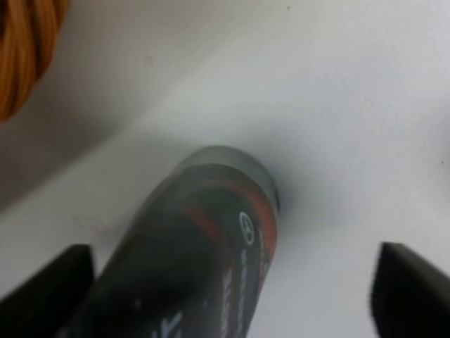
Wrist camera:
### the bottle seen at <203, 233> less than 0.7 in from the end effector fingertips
No.

